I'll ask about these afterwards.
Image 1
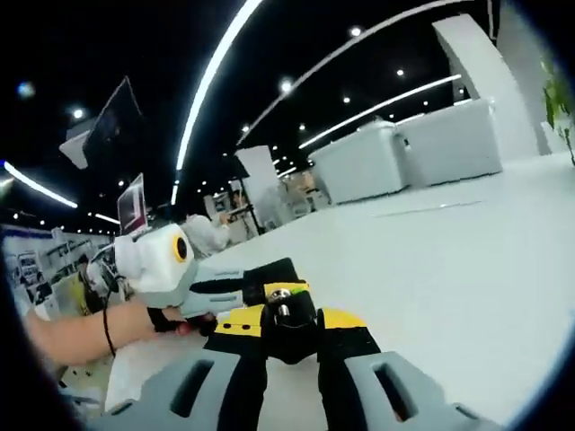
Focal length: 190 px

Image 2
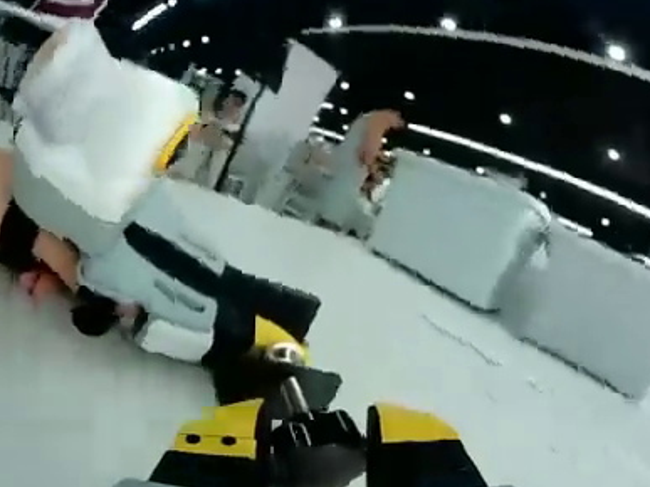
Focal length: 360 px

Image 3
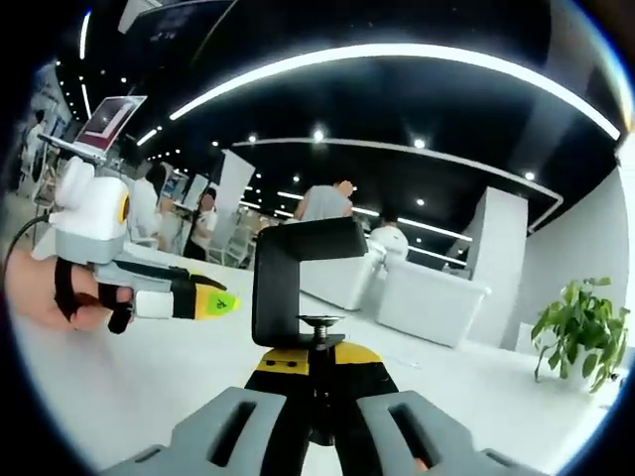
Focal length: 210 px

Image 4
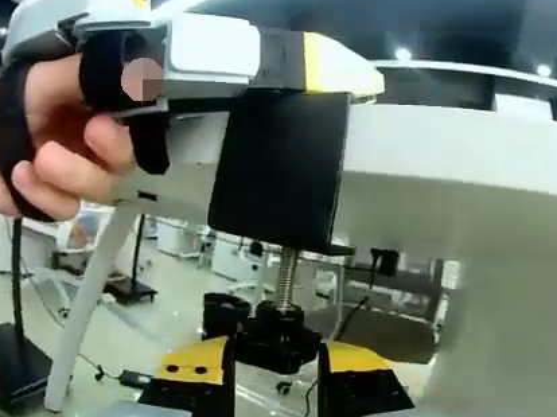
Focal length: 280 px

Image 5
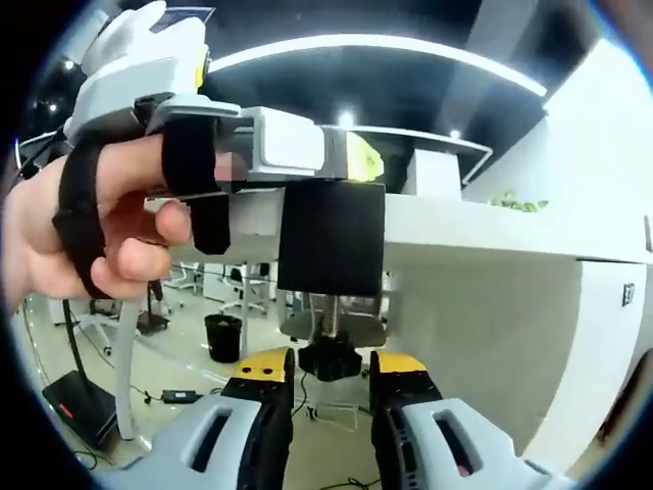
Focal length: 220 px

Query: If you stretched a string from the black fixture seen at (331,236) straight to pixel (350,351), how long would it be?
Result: Approximately 6.2 cm.
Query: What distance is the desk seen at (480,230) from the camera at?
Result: Approximately 9.4 cm.
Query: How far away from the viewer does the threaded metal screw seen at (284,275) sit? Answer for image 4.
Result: Close to 11.4 cm.
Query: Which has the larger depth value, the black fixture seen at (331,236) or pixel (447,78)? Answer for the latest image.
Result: My answer is pixel (447,78).
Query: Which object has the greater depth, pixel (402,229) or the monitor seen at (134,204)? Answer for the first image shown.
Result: Probably the monitor seen at (134,204).
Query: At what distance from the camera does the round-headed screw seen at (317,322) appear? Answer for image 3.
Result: The camera is 10.2 cm from the round-headed screw seen at (317,322).
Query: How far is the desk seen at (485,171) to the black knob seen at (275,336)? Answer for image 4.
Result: That's roughly 9.4 cm.
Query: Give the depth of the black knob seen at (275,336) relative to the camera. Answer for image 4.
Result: It's roughly 10.5 cm from the lens.
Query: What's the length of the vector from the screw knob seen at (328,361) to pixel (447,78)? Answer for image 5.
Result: ~289.7 cm
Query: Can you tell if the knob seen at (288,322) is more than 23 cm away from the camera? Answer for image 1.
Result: no
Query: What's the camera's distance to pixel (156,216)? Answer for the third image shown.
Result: Pixel (156,216) sits about 113.8 cm away.
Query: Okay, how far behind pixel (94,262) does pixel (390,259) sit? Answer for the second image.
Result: The gap is 78.4 cm.
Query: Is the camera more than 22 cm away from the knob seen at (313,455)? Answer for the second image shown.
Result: no
